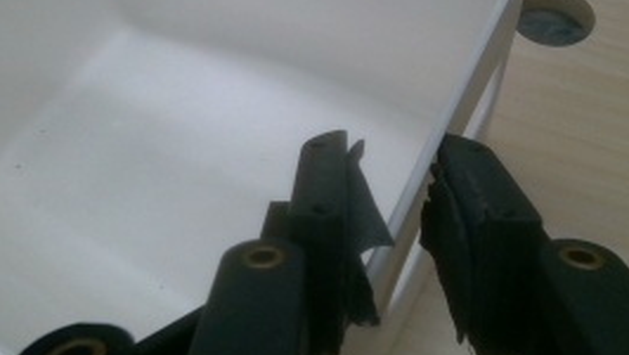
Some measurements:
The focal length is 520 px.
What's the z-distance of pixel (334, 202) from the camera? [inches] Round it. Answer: It's 3 in away.
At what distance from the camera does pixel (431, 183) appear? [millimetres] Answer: 92 mm.
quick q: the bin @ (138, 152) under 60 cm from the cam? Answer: Yep
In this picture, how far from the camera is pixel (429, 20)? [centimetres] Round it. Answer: Depth: 23 cm.
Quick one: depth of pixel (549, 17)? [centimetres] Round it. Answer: The camera is 31 cm from pixel (549, 17).
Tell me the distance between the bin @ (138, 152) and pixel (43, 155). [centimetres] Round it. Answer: I'd say 5 cm.
